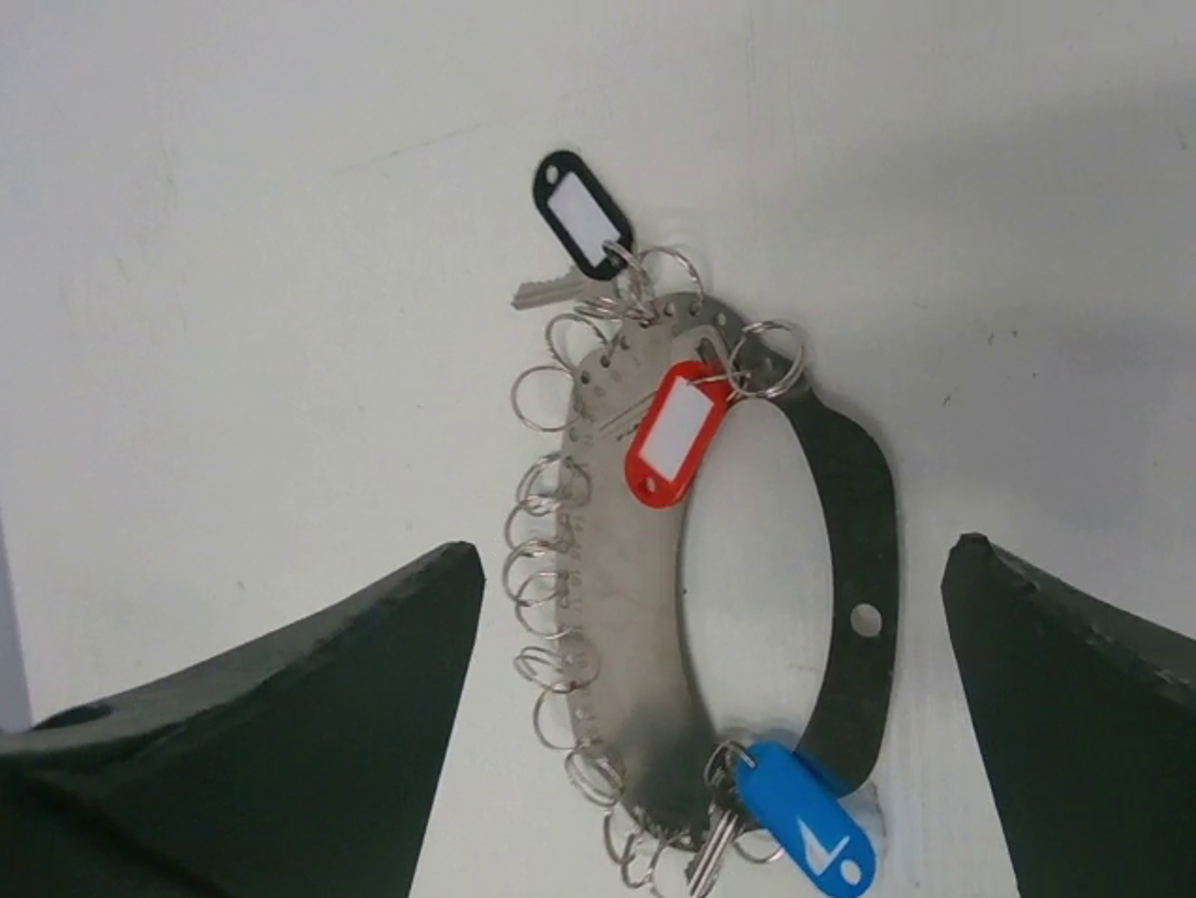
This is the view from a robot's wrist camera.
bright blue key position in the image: 808,846
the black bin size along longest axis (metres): not found
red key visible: yes
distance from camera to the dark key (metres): 0.257
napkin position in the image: no napkin in view
